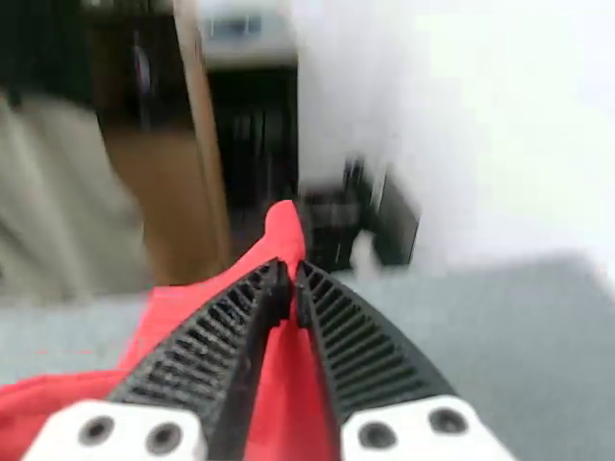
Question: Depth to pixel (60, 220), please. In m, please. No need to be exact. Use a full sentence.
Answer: The z-distance from the camera to pixel (60, 220) is 0.73 m.

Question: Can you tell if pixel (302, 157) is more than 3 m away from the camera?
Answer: nope

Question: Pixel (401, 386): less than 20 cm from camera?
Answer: yep

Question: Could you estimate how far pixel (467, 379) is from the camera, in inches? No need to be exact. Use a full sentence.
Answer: The range from the camera to pixel (467, 379) is 19 in.

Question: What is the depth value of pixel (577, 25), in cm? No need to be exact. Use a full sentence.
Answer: The depth of pixel (577, 25) is 55 cm.

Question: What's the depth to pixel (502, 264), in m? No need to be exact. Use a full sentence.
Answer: The z-distance from the camera to pixel (502, 264) is 0.62 m.

